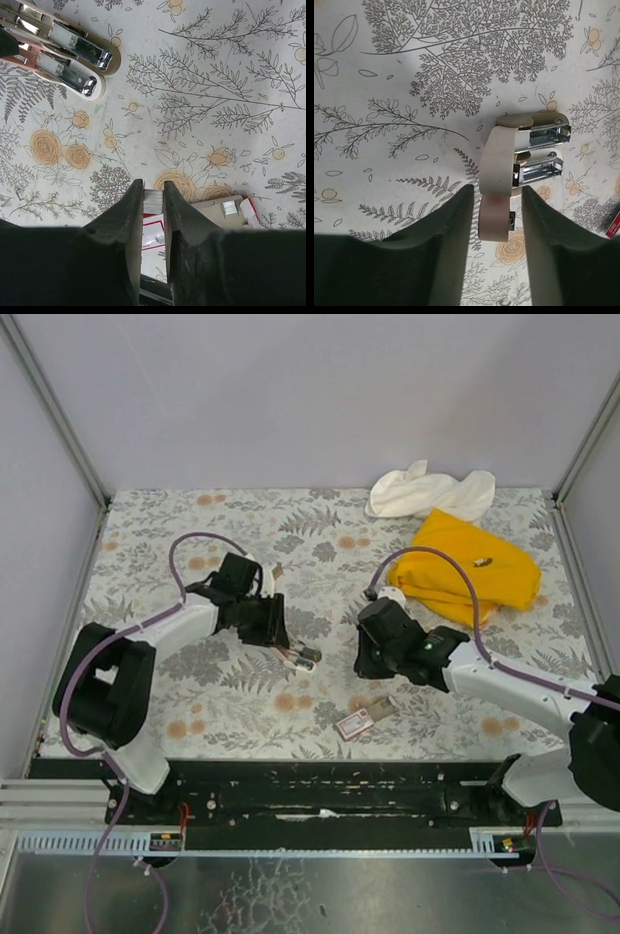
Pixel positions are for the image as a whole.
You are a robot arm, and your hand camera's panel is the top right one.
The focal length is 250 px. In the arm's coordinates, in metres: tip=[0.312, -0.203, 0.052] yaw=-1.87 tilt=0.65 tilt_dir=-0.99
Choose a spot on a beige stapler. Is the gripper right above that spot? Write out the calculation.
Beige stapler: at (500, 159)
Spot straight below the gripper: (472, 162)
Gap right in the picture ≈ -0.004 m
Gap up in the picture ≈ 0.024 m
Picture right, in the arm's axes = (cos(yaw), sin(yaw)) = (cos(-1.87), sin(-1.87)) = (-0.295, -0.956)
Picture up, in the arm's axes = (-sin(yaw), cos(yaw)) = (0.956, -0.295)
Move = gap right × picture right + gap up × picture up = -0.004 × (-0.295, -0.956) + 0.024 × (0.956, -0.295) = (0.024, -0.003) m
Target = tip + move = (0.312, -0.203) + (0.024, -0.003) = (0.336, -0.206) m
Length of the move = √(0.024² + (-0.003)²) = 0.024 m
Lined up (within 0.02 m)? 0.024 ≥ 0.02, so no
